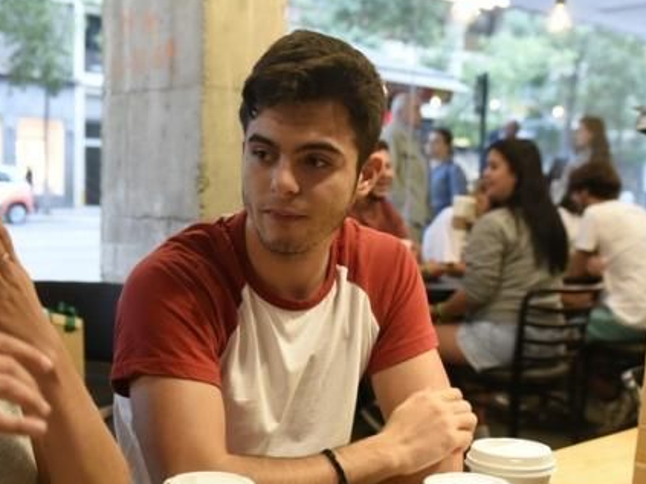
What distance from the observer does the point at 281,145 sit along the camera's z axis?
1.65 meters

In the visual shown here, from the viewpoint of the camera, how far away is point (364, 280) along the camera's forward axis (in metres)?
1.85

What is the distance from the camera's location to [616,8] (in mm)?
10462

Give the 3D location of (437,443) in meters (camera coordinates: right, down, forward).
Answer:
(0.17, 0.31, 1.52)

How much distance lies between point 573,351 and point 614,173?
130 cm

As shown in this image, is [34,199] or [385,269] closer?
[385,269]

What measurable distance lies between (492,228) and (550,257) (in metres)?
0.29

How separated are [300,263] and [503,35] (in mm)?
8649

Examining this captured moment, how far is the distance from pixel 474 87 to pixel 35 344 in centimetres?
886

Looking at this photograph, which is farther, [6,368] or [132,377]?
[132,377]

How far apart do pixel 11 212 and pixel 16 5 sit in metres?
1.41

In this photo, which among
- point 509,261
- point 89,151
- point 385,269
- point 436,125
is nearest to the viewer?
point 385,269

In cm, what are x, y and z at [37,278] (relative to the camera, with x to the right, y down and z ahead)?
(-127, 16, 430)

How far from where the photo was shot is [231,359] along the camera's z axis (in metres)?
1.68

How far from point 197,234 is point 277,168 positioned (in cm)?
22

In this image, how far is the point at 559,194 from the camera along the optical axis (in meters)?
8.73

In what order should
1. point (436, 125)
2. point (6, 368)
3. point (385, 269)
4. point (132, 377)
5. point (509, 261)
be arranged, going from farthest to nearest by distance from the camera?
point (436, 125) → point (509, 261) → point (385, 269) → point (132, 377) → point (6, 368)

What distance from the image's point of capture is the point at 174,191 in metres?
4.79

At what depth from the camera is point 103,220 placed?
5156 millimetres

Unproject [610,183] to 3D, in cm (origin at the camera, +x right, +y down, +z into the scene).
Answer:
(147, -29, 529)

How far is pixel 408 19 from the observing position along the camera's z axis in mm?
8803

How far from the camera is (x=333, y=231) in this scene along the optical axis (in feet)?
5.60

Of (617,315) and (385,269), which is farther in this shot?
(617,315)
